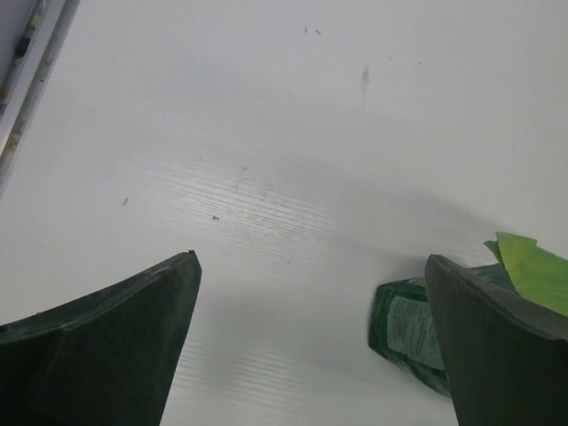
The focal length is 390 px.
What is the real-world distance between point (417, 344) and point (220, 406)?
17.7 cm

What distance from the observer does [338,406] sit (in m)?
0.346

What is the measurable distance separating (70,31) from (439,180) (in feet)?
1.206

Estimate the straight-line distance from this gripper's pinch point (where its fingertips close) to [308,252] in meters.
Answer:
0.211

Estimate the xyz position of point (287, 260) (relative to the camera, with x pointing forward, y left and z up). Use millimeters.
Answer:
(355, -5, -44)

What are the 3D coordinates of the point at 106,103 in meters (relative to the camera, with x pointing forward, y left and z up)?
(0.351, 0.152, 0.095)

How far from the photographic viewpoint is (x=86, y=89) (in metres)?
0.351

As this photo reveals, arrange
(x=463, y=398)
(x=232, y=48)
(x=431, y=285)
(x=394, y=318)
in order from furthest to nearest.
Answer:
(x=232, y=48)
(x=394, y=318)
(x=431, y=285)
(x=463, y=398)

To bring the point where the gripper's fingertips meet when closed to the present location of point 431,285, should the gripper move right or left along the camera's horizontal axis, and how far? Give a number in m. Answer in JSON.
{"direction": "right", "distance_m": 0.042}

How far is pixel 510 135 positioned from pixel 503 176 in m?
0.048

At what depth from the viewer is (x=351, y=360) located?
352 mm

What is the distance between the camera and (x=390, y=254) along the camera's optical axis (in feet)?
1.207

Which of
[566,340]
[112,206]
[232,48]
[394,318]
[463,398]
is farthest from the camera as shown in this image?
[232,48]

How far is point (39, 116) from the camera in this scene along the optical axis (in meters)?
0.344

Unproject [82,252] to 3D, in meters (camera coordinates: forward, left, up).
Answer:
(0.335, 0.165, -0.033)

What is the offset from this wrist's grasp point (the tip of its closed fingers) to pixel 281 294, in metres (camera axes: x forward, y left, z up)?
(0.203, 0.013, -0.056)

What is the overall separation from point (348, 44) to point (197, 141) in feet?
0.591

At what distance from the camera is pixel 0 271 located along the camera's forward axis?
0.327m

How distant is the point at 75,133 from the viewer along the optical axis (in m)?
0.346

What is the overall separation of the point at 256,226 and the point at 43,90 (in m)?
0.212

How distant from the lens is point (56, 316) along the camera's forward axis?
0.091m

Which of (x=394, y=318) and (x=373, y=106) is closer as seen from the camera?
(x=394, y=318)

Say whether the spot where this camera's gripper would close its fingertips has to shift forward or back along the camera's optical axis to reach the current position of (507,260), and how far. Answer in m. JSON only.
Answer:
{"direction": "forward", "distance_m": 0.070}

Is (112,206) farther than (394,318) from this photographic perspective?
Yes

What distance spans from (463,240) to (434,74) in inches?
7.03

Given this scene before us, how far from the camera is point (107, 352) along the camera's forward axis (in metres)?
0.093

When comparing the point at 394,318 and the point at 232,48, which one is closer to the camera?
the point at 394,318
